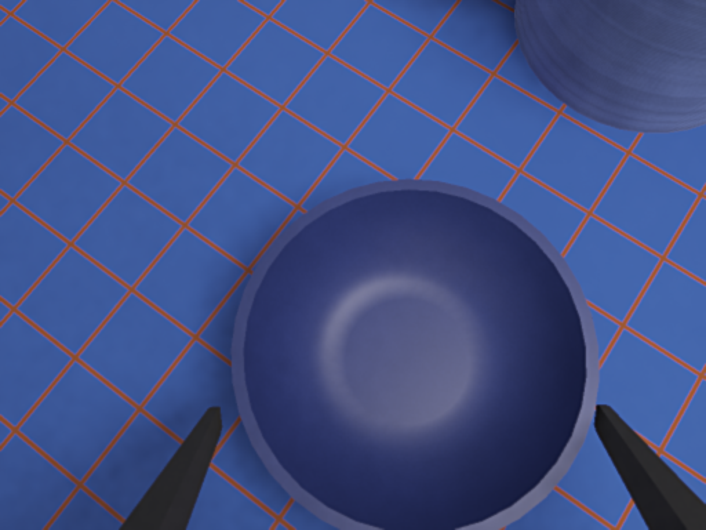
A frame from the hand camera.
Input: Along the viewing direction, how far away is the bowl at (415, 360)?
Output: Around 167 mm
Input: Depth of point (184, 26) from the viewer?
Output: Around 203 mm
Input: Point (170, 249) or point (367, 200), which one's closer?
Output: Point (367, 200)
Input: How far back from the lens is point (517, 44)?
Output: Around 199 mm
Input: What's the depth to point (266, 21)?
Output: Around 203 mm
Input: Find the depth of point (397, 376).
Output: Around 166 mm
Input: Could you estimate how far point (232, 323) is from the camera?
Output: Around 175 mm
